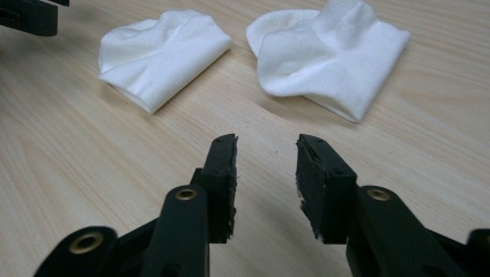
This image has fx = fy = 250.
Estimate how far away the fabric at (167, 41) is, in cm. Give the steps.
Actual span ≈ 8.3 cm
Opposite edges: (114, 86), (200, 14)
Span in the image = sqrt((200 - 114)^2 + (86 - 14)^2) = 112 px
Depth = focal length * actual span / span in the image = 250 * 8.3 / 112 = 18.5 cm
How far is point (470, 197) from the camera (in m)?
0.123
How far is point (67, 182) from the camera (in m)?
0.155
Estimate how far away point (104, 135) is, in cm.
17.0
